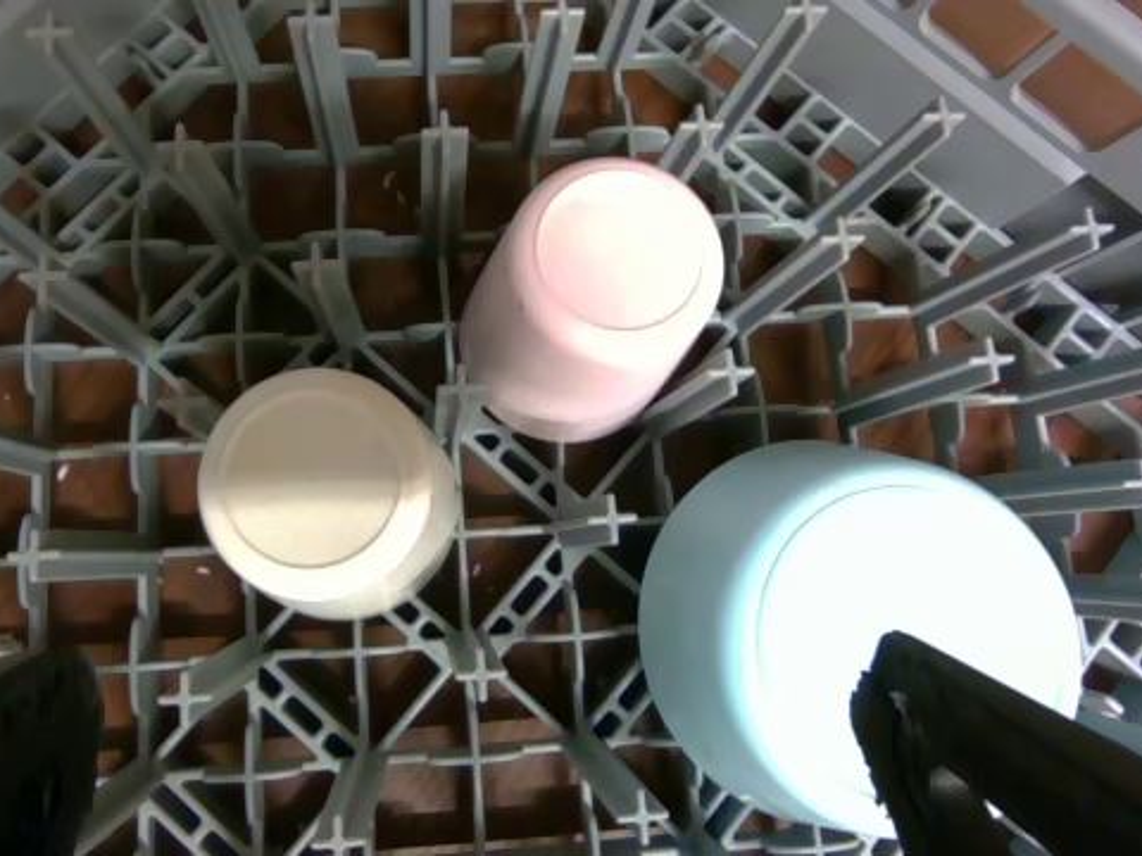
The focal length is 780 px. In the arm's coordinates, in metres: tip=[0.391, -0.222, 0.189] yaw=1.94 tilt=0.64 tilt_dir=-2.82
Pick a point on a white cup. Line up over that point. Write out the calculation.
White cup: at (327, 500)
Where the gripper would land: (449, 632)
Error right in the image ≈ -0.030 m
Error up in the image ≈ 0.035 m
Image right, in the arm's axes = (cos(yaw), sin(yaw)) = (cos(1.94), sin(1.94)) = (-0.361, 0.933)
Image up, in the arm's axes = (-sin(yaw), cos(yaw)) = (-0.933, -0.361)
Move = error right × image right + error up × image up = -0.030 × (-0.361, 0.933) + 0.035 × (-0.933, -0.361) = (-0.022, -0.041) m
Goal = tip + move = (0.391, -0.222) + (-0.022, -0.041) = (0.369, -0.263) m
Length of the move = √((-0.022)² + (-0.041)²) = 0.047 m
Lined up to begin with (within 0.02 m)? 0.047 ≥ 0.02, so no
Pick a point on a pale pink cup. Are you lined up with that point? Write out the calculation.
Pale pink cup: at (598, 288)
Where the gripper would land: (449, 632)
Error right in the image ≈ 0.037 m
Error up in the image ≈ 0.091 m
Image right, in the arm's axes = (cos(yaw), sin(yaw)) = (cos(1.94), sin(1.94)) = (-0.361, 0.933)
Image up, in the arm's axes = (-sin(yaw), cos(yaw)) = (-0.933, -0.361)
Move = error right × image right + error up × image up = 0.037 × (-0.361, 0.933) + 0.091 × (-0.933, -0.361) = (-0.098, 0.002) m
Goal = tip + move = (0.391, -0.222) + (-0.098, 0.002) = (0.293, -0.220) m
Length of the move = √((-0.098)² + 0.002²) = 0.098 m
Lined up (within 0.02 m)? 0.098 ≥ 0.02, so no
